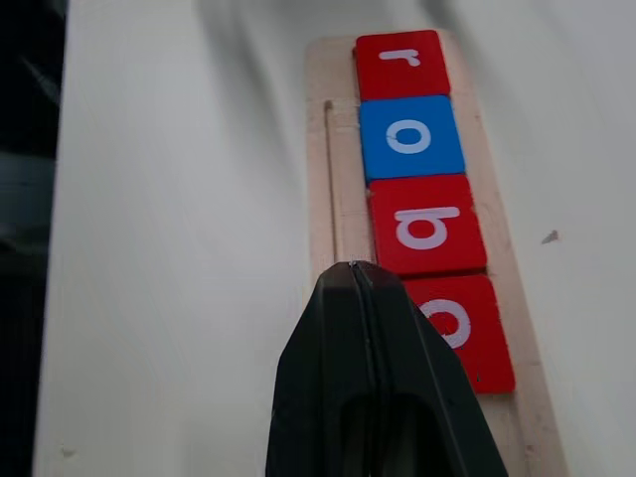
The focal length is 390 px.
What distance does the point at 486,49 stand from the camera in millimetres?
165

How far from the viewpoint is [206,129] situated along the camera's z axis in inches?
6.42

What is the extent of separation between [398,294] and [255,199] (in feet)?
0.285

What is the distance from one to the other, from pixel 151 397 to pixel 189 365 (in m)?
0.016

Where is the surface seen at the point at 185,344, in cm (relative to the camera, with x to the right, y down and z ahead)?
(-4.4, 3.6, 13.5)

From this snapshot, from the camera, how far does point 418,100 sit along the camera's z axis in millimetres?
137

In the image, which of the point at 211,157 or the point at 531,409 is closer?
the point at 531,409

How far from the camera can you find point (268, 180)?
150mm

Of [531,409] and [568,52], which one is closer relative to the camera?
[531,409]

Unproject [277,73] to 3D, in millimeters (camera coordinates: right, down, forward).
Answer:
(-15, -71, 168)

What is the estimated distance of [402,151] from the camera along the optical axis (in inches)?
5.09

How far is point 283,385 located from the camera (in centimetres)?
6.3

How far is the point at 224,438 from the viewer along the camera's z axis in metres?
0.124

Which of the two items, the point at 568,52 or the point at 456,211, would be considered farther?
the point at 568,52

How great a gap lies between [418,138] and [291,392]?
0.323 feet

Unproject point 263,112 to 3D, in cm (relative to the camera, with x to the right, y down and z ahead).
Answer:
(-2.0, -5.2, 16.2)

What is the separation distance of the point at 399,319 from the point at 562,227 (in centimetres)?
10.1

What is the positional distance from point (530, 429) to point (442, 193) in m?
0.073

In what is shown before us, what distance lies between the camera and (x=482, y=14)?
0.172 meters

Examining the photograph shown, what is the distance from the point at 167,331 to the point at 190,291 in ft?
0.051

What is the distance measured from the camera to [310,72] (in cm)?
16.3
